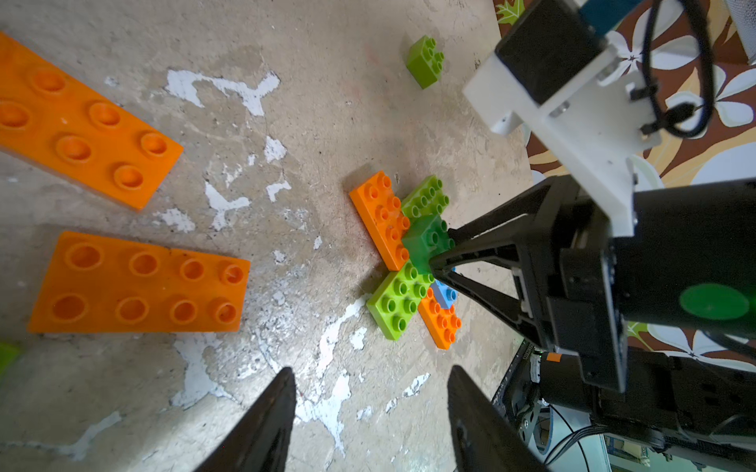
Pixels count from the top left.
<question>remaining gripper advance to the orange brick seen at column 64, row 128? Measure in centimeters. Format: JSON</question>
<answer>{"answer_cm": 3.7}</answer>
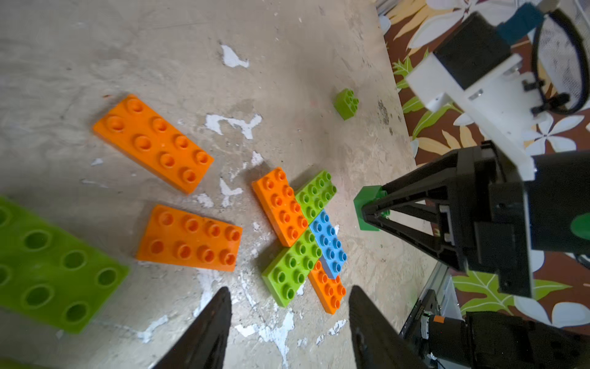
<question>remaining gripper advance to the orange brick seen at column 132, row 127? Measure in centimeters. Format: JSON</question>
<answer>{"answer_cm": 6.6}</answer>
